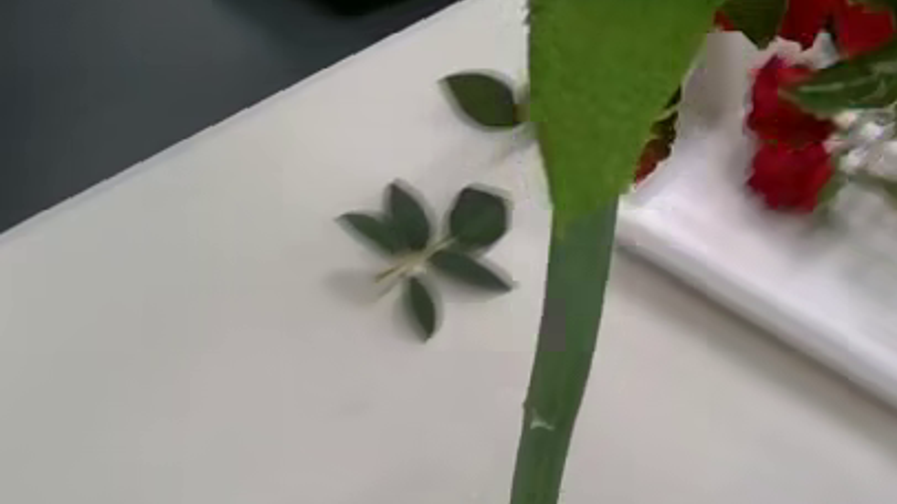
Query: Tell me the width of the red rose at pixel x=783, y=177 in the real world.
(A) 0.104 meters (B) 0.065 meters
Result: B
